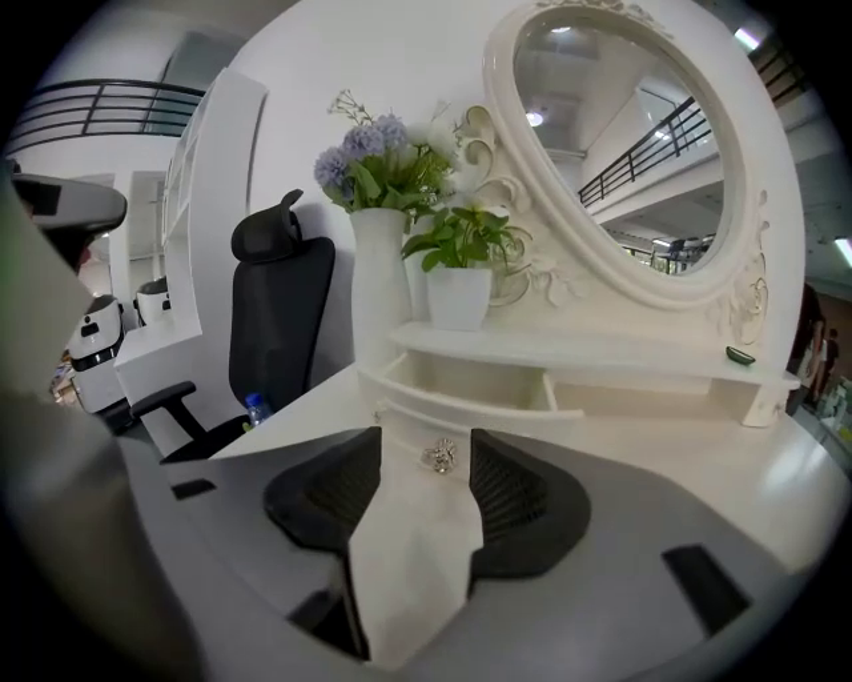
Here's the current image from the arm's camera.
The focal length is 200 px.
Edge to edge, how wide is the small plant pot? Answer in a sentence. The physical width of the small plant pot comes out to 0.063m.
What's the camera depth reading for the small plant pot? Answer in a sentence. The small plant pot has a depth from the camera of 0.201m.
